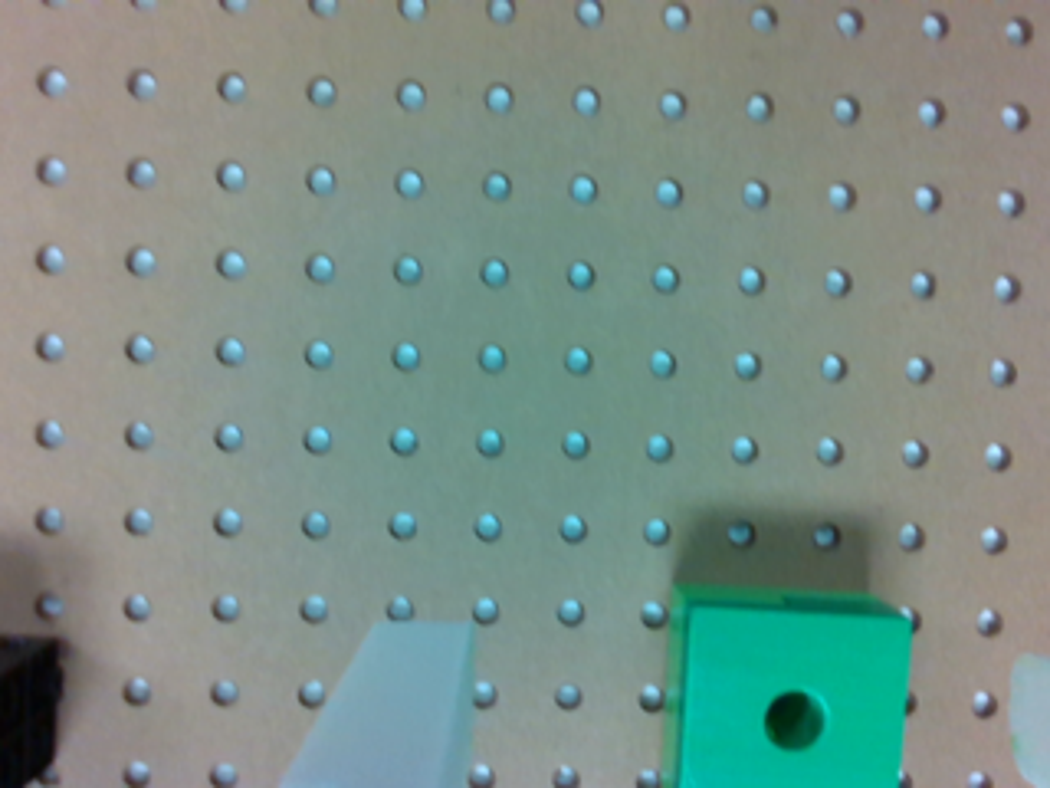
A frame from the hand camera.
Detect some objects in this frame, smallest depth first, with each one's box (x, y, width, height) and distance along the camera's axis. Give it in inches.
1. green block with hole: [663, 584, 249, 204]; 10.7 in
2. black plastic part: [0, 637, 62, 151]; 10.9 in

